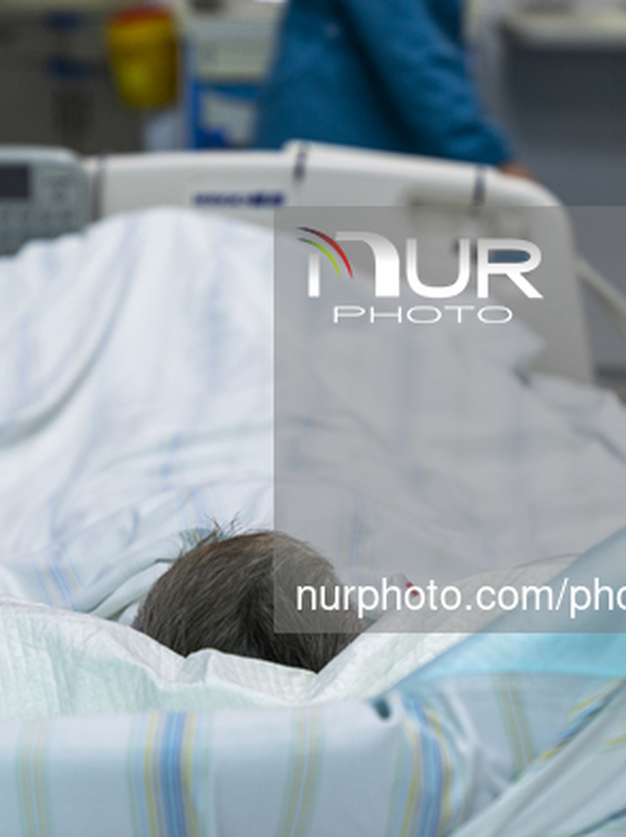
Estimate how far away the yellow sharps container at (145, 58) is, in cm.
316.8
